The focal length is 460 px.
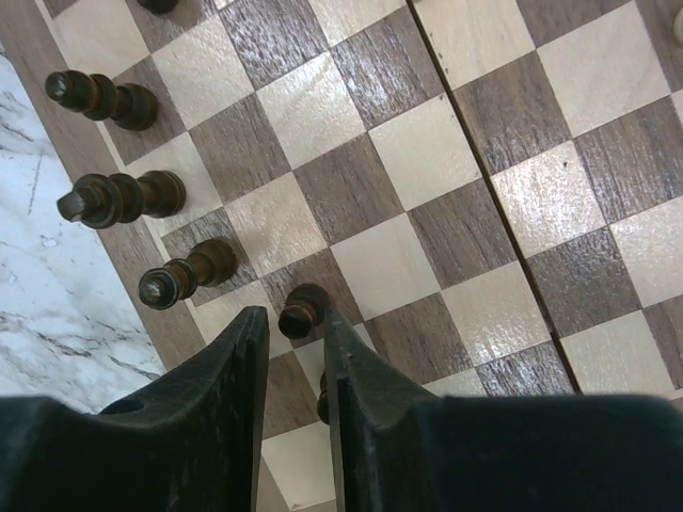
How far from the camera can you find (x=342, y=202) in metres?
0.166

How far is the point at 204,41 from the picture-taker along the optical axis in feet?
0.531

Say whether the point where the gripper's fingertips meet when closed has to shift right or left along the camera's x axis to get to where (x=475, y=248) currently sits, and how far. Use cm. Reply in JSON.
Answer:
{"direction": "right", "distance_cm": 6.1}

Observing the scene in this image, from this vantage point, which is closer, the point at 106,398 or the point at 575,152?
the point at 575,152

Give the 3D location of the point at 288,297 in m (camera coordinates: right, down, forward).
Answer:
(-0.020, 0.015, 0.171)

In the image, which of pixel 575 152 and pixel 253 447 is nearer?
pixel 253 447

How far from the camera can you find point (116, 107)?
0.495 ft

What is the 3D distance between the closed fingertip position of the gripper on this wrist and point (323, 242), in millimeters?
33

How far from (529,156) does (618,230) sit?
0.124 ft

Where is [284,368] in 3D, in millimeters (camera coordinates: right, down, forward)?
(-23, 44, 180)

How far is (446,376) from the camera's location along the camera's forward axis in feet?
0.564

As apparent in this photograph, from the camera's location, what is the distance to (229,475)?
0.273 ft

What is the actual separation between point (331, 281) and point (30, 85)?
0.142m

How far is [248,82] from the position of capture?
163mm

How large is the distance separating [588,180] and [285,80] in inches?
4.18

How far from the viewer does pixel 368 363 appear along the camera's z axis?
0.314ft

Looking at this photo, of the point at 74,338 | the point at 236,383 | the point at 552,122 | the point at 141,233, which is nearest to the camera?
the point at 236,383

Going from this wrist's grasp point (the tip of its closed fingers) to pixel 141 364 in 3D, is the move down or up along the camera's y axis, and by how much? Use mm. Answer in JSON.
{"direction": "down", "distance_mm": 33}

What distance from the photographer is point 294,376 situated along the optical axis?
18.0 centimetres

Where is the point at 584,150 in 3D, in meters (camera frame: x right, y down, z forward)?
(0.078, -0.034, 0.153)

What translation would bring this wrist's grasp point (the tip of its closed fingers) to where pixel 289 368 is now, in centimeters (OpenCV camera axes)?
(-0.5, 2.4, 3.2)

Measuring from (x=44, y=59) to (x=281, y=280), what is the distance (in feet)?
0.413

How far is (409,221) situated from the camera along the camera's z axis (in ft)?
0.538

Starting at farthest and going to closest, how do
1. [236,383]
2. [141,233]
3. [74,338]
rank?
[74,338] → [141,233] → [236,383]

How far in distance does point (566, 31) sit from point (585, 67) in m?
0.013

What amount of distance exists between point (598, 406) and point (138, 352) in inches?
8.62
